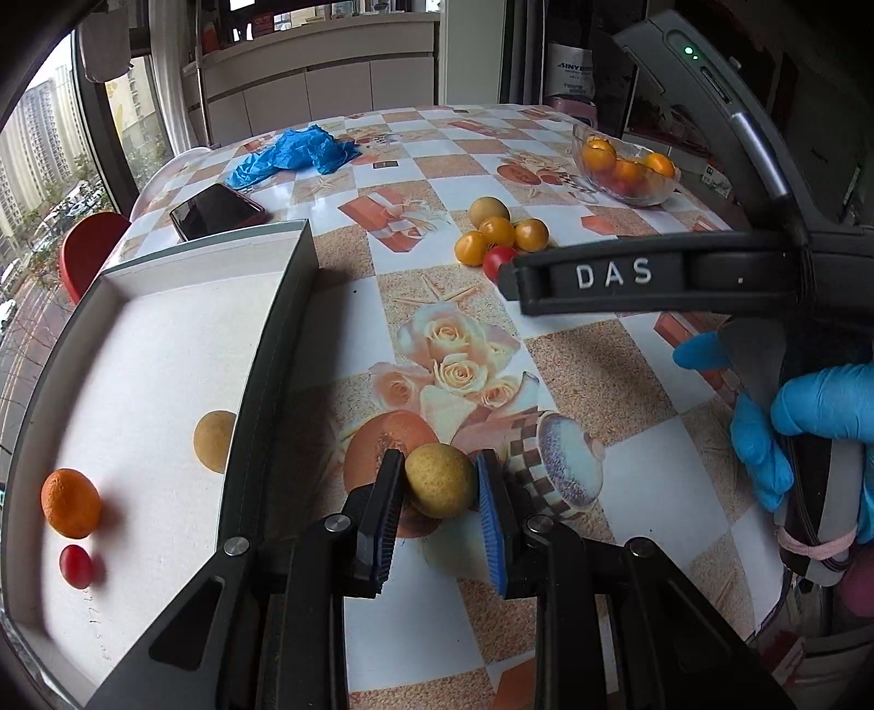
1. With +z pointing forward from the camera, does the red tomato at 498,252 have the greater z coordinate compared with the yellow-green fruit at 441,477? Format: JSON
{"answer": "yes"}
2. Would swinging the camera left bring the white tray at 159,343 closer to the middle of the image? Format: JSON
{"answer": "yes"}
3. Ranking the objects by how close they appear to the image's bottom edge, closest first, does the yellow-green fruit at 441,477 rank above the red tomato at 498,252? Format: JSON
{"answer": "yes"}
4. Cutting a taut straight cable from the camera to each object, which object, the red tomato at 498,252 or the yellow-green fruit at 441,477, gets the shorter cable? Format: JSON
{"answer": "the yellow-green fruit"}
